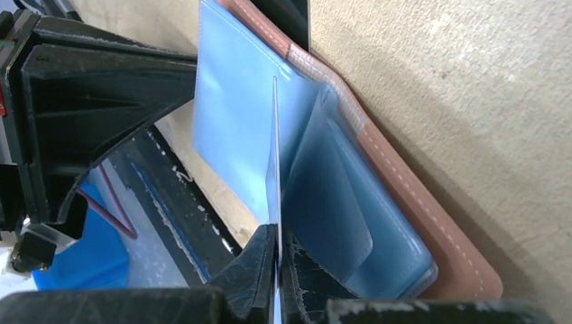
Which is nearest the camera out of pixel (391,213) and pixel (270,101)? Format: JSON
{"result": "pixel (391,213)"}

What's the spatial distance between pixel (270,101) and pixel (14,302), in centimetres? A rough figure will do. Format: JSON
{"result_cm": 12}

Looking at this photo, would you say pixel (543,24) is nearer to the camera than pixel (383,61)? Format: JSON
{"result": true}

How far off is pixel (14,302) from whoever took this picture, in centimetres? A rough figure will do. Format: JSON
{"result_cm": 3}

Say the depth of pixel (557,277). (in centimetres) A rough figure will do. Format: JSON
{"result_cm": 10}

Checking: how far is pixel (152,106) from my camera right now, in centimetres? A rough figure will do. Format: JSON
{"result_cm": 20}

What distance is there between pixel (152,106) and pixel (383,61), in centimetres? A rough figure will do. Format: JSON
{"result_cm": 13}

